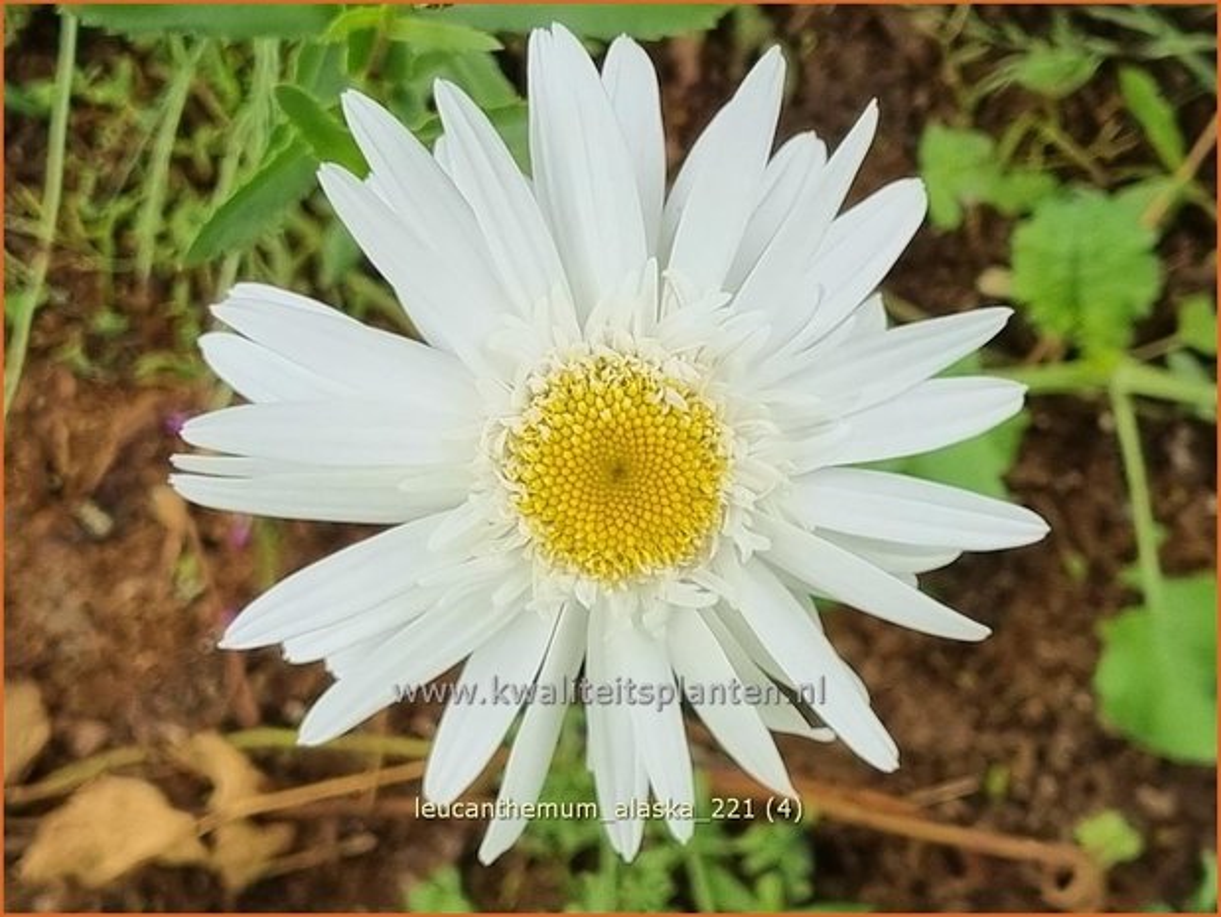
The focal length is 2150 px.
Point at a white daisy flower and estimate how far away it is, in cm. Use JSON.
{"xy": [604, 434], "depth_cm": 21.3}
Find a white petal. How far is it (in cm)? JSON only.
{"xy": [324, 495], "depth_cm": 20.7}
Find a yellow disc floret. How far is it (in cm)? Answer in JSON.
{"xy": [616, 468], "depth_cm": 21.4}
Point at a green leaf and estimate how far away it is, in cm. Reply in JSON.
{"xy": [1085, 269], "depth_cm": 27.2}
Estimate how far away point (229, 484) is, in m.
0.203
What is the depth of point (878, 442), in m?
0.208
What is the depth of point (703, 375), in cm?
21.1
